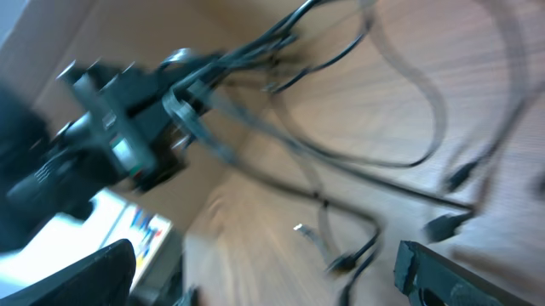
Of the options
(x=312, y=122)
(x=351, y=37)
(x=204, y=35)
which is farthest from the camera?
(x=204, y=35)

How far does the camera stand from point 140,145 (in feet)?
0.602

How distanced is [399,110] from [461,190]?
14.3 centimetres

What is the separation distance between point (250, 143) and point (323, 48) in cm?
34.0

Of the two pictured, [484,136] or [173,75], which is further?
[484,136]

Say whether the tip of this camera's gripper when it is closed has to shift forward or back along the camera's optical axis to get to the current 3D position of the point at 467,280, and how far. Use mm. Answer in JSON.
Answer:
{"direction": "back", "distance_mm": 29}

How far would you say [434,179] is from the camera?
24.6 cm

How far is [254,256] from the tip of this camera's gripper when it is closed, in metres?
0.386

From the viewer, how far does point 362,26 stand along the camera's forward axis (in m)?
0.580

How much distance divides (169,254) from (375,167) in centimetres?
213.0

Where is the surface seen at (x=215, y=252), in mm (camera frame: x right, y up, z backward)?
(-122, -225, -616)

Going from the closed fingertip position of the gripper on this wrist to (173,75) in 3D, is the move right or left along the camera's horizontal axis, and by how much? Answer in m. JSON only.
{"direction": "left", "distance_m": 0.065}

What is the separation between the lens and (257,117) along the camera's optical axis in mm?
957

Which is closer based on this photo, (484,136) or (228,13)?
(484,136)

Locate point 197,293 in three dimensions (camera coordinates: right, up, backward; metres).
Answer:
(-0.153, -0.298, -0.577)

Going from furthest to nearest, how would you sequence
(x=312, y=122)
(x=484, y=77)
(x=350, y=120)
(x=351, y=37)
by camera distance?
(x=351, y=37)
(x=312, y=122)
(x=350, y=120)
(x=484, y=77)

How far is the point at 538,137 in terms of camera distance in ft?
0.638

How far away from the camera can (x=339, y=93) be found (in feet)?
1.658

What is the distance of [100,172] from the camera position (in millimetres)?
209

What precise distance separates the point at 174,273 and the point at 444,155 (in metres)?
2.276

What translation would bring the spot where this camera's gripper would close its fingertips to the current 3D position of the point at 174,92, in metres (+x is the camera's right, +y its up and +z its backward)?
(-0.065, 0.076, -0.092)

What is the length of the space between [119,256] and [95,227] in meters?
2.541

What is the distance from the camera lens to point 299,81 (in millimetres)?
765

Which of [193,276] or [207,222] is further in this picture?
[207,222]

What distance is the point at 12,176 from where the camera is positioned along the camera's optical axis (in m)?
0.220

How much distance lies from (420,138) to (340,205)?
0.388 ft

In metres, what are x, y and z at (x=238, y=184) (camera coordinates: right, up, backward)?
(-0.085, -0.085, -0.741)
